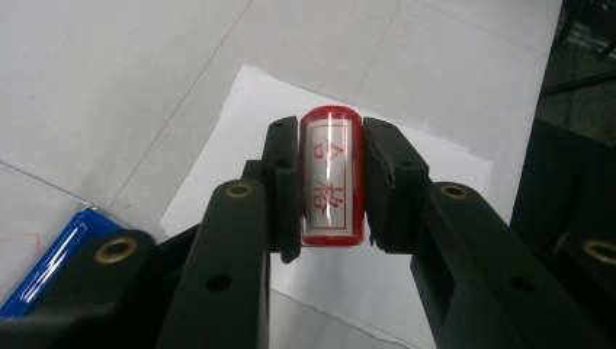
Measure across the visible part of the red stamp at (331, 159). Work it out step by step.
Actual size ≈ 4.7 cm
Edges: (331, 106), (331, 246)
Size in pixels = 246 − 106 = 140 px
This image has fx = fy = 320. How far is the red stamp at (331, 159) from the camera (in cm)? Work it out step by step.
Distance from the camera = focal length × actual size ÷ size in pixels = 320 × 4.7 ÷ 140 = 10.7 cm
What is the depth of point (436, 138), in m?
0.188
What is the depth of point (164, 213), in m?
0.165
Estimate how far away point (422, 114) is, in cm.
19.3
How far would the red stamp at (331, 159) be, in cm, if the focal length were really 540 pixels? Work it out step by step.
Distance from the camera = focal length × actual size ÷ size in pixels = 540 × 4.7 ÷ 140 = 18.1 cm
